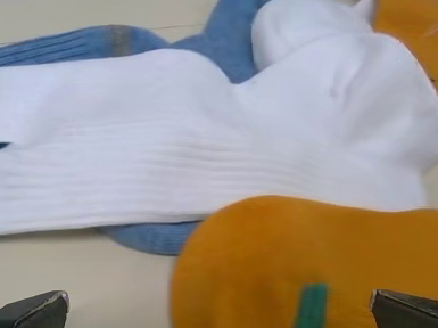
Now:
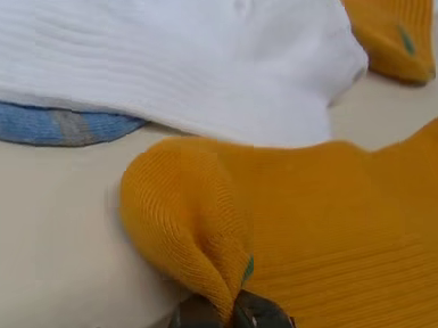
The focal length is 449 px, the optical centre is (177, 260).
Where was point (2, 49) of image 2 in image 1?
[157, 177]
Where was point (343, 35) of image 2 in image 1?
[434, 113]
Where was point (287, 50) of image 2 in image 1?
[381, 132]
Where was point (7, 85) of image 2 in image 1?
[164, 209]
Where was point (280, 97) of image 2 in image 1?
[378, 176]
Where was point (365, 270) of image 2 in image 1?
out of view
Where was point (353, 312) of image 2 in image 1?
out of view
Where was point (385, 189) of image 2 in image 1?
out of view
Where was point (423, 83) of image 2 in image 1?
out of view
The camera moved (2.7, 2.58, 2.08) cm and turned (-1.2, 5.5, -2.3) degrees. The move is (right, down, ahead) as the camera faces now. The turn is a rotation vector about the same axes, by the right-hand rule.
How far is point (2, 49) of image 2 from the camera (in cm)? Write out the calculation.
Match in image 1: (157, 177)
Lens distortion: small
Without the rotation = (157, 177) rotated by (1.2, -5.5, 2.3) degrees = (117, 165)
Disparity in y = 165 - 49 = 116 px
Pixels from centre = 165 - 260 = -95 px
Depth = (focal length × move down - pixels from centre × move ahead) / disparity = (449 × 2.58 - (-95) × 2.08) / 116 = (1158.42 - (-197.6)) / 116 = 1356.02 / 116 = 11.7 cm
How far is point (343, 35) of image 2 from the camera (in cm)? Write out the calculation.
Match in image 1: (434, 113)
Lens distortion: too large to triangulate
Estimated depth ≈ 17.1 cm
